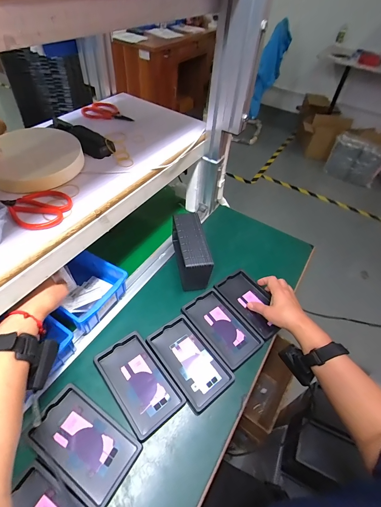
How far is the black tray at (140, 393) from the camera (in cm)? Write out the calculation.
Endpoints: (111, 346), (162, 424)
True size ≈ 16.6 cm
Size in pixels = √((162 - 111)² + (424 - 346)²) = 93 px
Focal length ≈ 270 px
Depth = focal length · true size / size in pixels = 270 · 16.6 / 93 = 48.2 cm
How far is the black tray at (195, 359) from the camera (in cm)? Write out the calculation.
Endpoints: (166, 324), (217, 398)
True size ≈ 17.0 cm
Size in pixels = √((217 - 166)² + (398 - 324)²) = 90 px
Depth = focal length · true size / size in pixels = 270 · 17.0 / 90 = 51.0 cm
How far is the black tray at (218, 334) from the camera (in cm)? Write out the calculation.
Endpoints: (198, 297), (250, 357)
True size ≈ 16.6 cm
Size in pixels = √((250 - 198)² + (357 - 297)²) = 79 px
Depth = focal length · true size / size in pixels = 270 · 16.6 / 79 = 56.7 cm
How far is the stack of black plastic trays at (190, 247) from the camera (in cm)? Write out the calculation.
Endpoints: (184, 212), (200, 290)
True size ≈ 18.5 cm
Size in pixels = √((200 - 184)² + (290 - 212)²) = 80 px
Depth = focal length · true size / size in pixels = 270 · 18.5 / 80 = 62.4 cm
